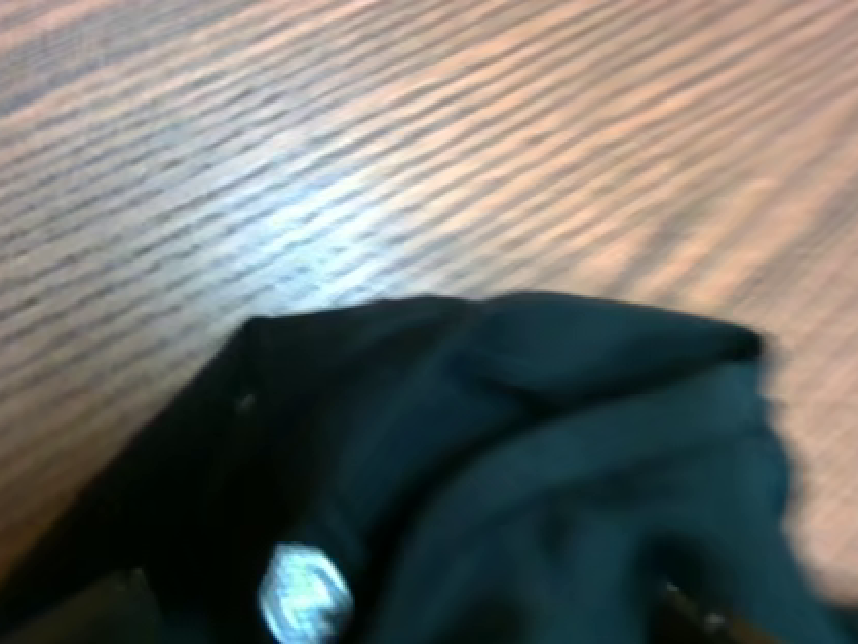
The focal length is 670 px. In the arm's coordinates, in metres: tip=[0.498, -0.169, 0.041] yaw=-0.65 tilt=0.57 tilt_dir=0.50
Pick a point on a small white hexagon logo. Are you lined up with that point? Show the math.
Small white hexagon logo: at (304, 601)
Going straight down, the gripper lands at: (353, 551)
Error right in the image: about -0.009 m
Error up in the image: about -0.009 m
Image right, in the arm's axes = (cos(yaw), sin(yaw)) = (cos(-0.65), sin(-0.65)) = (0.796, -0.605)
Image up, in the arm's axes = (-sin(yaw), cos(yaw)) = (0.605, 0.796)
Move = error right * image right + error up * image up = -0.009 * (0.796, -0.605) + (-0.009) * (0.605, 0.796) = (-0.013, -0.002) m
New position = tip + move = (0.498, -0.169) + (-0.013, -0.002) = (0.485, -0.171) m
Length of the move = sqrt((-0.013)^2 + (-0.002)^2) = 0.013 m
Lined up (within 0.02 m)? 0.013 < 0.02, so yes
